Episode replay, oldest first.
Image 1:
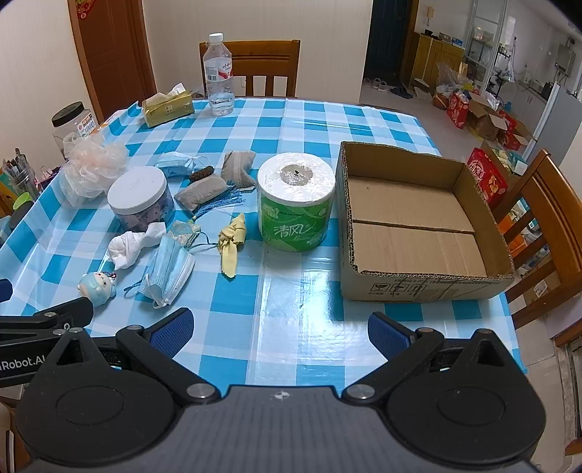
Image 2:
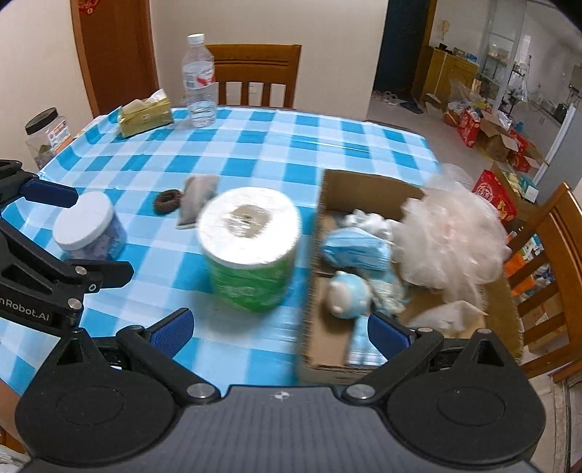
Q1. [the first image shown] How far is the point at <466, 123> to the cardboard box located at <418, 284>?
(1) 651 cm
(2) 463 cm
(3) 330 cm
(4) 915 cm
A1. 3

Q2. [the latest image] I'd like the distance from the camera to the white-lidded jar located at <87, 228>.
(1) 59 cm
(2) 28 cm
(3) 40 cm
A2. 2

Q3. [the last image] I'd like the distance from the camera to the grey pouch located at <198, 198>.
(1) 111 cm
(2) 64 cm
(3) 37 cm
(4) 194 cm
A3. 3

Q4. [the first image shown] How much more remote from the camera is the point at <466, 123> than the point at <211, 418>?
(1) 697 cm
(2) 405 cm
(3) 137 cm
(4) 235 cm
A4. 4

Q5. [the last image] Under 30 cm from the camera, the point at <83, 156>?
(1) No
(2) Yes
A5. 1

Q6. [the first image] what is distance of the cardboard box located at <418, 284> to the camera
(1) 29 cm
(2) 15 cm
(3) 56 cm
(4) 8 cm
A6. 1

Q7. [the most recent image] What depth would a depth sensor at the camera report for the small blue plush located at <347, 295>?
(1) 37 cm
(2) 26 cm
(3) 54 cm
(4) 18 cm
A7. 2

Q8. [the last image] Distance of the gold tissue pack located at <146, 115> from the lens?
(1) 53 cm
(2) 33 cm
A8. 1

